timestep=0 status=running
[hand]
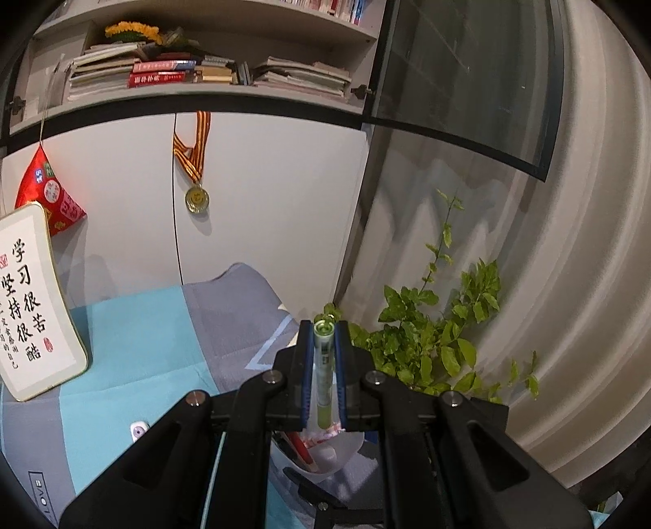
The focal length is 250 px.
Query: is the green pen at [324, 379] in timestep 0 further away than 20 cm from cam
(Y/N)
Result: N.
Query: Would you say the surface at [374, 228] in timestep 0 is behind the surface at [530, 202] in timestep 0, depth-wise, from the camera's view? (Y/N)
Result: Y.
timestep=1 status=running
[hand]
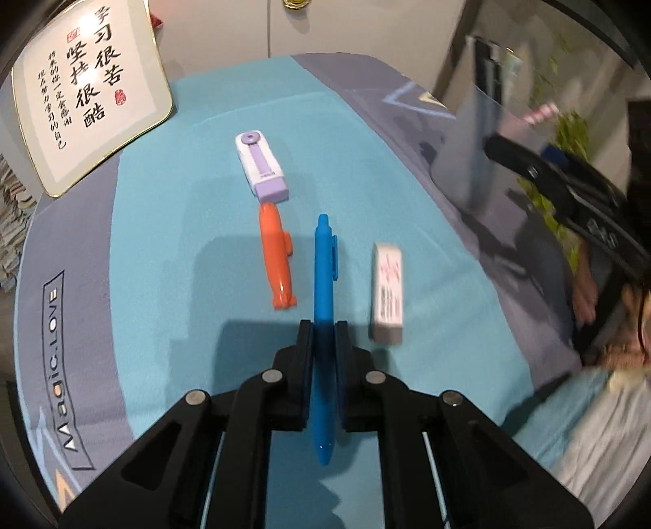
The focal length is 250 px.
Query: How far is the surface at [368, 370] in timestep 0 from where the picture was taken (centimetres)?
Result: It's 8.5 cm away.
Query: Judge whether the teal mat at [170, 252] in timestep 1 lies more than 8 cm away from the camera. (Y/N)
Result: Y.
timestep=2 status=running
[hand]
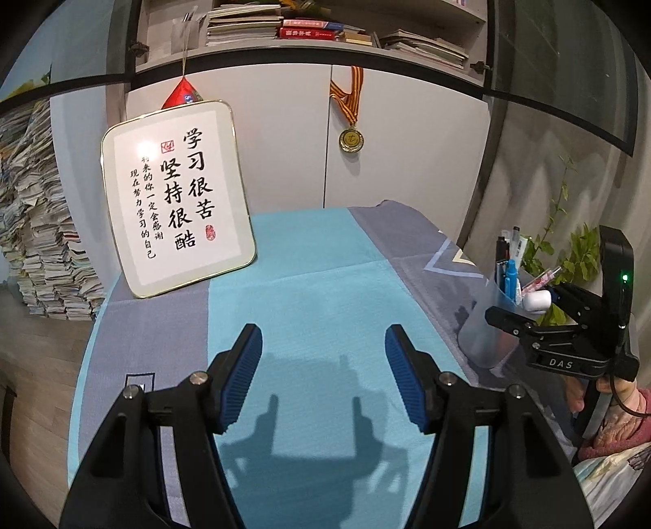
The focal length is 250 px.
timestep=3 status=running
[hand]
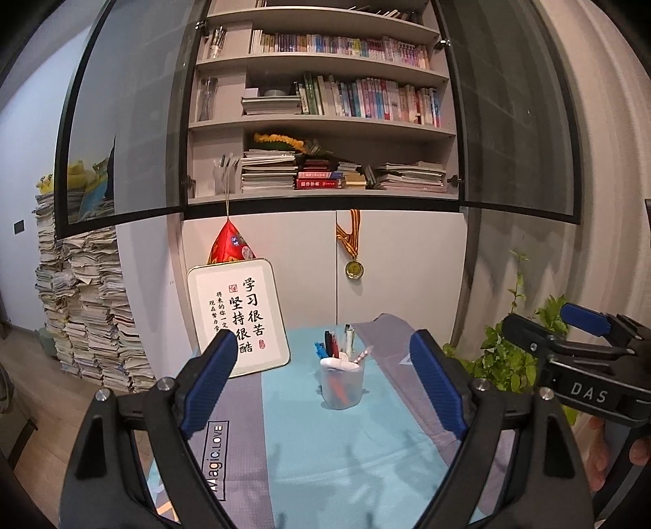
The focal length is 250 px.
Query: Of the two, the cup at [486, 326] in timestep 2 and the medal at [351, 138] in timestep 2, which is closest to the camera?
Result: Going with the cup.
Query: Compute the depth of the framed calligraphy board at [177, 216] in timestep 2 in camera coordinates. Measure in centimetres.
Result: Approximately 27.2 cm.
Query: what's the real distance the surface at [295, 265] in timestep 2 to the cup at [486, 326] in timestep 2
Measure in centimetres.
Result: Around 25.1 cm, point to point.
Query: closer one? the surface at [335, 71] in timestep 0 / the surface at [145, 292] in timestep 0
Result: The nearer one is the surface at [145, 292] in timestep 0.
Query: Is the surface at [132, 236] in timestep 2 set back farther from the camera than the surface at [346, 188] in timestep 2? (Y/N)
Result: N.
